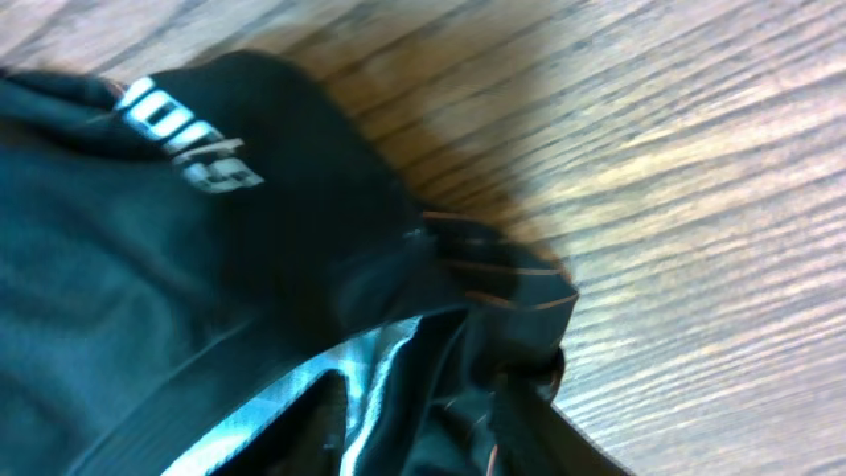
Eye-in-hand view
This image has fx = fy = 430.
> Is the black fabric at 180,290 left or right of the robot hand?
left
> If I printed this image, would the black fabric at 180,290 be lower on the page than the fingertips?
no
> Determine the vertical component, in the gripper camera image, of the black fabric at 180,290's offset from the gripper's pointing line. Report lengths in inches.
up 0.5
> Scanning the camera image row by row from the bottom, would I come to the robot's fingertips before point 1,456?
no
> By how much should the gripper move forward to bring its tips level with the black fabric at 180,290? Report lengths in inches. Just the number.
0.8
